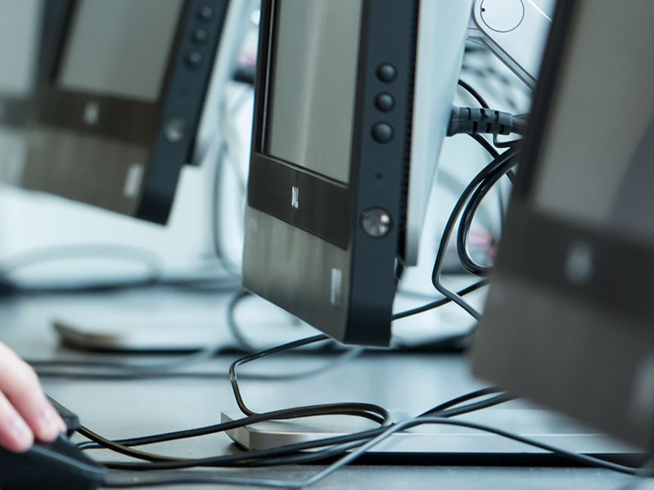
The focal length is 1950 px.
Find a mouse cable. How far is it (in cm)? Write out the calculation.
Position in the image: (287, 451)
Endpoints: (83, 447), (507, 400)
Size in pixels = sqrt((507 - 83)**2 + (447 - 400)**2) = 427 px
Actual size ~ 19.8 cm
Distance from the camera = focal length * actual size / size in pixels = 1950 * 19.8 / 427 = 90.4 cm
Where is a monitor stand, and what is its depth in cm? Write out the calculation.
Position in the image: (447, 438)
Endpoints: (227, 433), (643, 457)
Size in pixels = sqrt((643 - 227)**2 + (457 - 433)**2) = 417 px
Actual size ~ 19.7 cm
Distance from the camera = focal length * actual size / size in pixels = 1950 * 19.7 / 417 = 92.1 cm
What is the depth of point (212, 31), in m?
1.139
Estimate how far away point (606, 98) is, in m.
0.773
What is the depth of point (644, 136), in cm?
74.9
